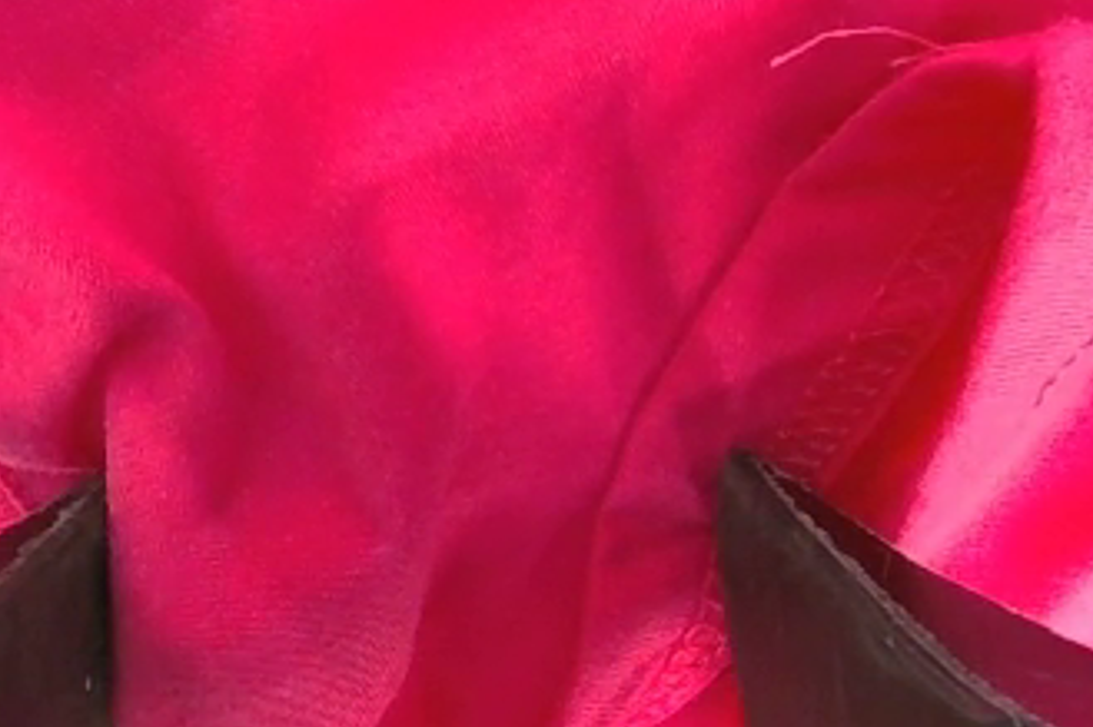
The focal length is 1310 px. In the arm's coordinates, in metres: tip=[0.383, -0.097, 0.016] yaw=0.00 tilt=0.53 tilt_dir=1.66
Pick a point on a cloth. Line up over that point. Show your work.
Cloth: pixel (377, 48)
Going straight down, the gripper lands at: (429, 496)
Error right in the picture ≈ -0.004 m
Error up in the picture ≈ 0.052 m
Picture right, in the arm's axes = (cos(yaw), sin(yaw)) = (cos(0.00), sin(0.00)) = (1.000, 0.000)
Picture up, in the arm's axes = (-sin(yaw), cos(yaw)) = (0.000, 1.000)
Move = error right × picture right + error up × picture up = -0.004 × (1.000, 0.000) + 0.052 × (0.000, 1.000) = (-0.004, 0.052) m
Target = tip + move = (0.383, -0.097) + (-0.004, 0.052) = (0.379, -0.045) m
Length of the move = √((-0.004)² + 0.052²) = 0.052 m
Already lined up (within 0.02 m)? 0.052 ≥ 0.02, so no
